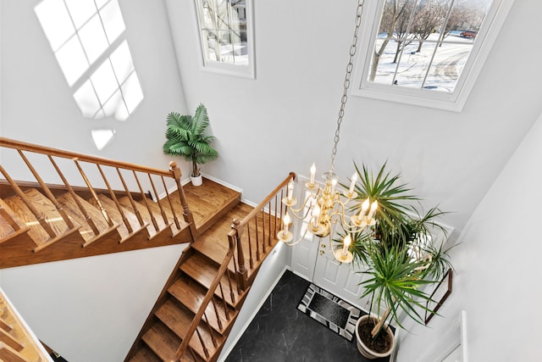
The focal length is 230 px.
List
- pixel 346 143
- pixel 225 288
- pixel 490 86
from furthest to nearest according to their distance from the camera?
pixel 225 288
pixel 346 143
pixel 490 86

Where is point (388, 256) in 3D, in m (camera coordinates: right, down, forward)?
(0.99, 0.64, 1.95)

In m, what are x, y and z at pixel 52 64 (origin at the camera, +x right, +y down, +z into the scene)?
(-2.18, -1.16, 2.31)

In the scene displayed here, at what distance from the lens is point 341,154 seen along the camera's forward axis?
2.55 m

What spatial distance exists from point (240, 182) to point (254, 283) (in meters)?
1.53

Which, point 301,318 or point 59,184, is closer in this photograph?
point 59,184

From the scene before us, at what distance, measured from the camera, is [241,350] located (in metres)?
3.03

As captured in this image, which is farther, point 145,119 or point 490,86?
point 145,119

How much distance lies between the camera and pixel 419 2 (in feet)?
5.87

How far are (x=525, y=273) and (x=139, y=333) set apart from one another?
3.78m

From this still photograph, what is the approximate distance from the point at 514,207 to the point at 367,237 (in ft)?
3.76

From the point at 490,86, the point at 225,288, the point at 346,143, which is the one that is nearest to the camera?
the point at 490,86

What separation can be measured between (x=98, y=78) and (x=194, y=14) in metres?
1.36

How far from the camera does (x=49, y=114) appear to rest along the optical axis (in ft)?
7.93

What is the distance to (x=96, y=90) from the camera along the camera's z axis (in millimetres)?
2684

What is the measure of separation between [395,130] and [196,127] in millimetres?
2617

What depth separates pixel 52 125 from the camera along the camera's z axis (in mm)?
2465

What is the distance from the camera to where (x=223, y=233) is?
3.40 metres

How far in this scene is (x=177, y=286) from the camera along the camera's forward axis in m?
3.15

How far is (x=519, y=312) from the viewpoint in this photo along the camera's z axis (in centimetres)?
109

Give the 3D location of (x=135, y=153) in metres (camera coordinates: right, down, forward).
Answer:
(-1.92, -0.39, 3.29)

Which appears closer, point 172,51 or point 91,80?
point 91,80

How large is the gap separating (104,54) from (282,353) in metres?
4.19
